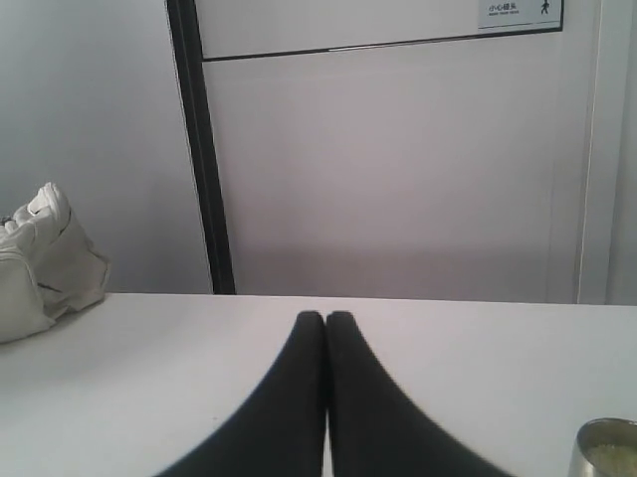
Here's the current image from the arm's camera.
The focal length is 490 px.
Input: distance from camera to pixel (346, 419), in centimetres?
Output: 7.3
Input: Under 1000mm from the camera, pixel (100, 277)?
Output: Yes
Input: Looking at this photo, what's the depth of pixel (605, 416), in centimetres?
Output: 46.8
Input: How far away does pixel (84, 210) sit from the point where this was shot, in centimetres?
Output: 109.7
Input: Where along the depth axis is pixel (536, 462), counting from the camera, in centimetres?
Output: 42.0
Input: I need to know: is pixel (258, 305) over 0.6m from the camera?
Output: Yes
